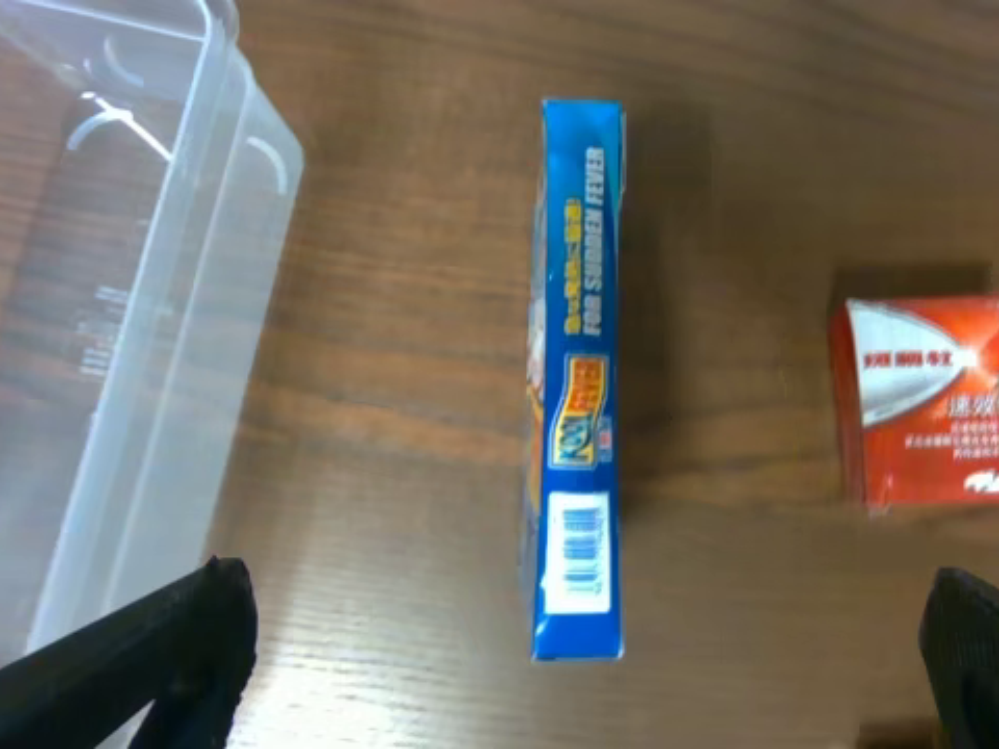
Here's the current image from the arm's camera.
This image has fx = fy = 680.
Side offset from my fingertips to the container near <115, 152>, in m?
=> I'd say 0.218 metres to the left.
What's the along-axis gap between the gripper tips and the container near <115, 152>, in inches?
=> About 9.7 inches, forward only.
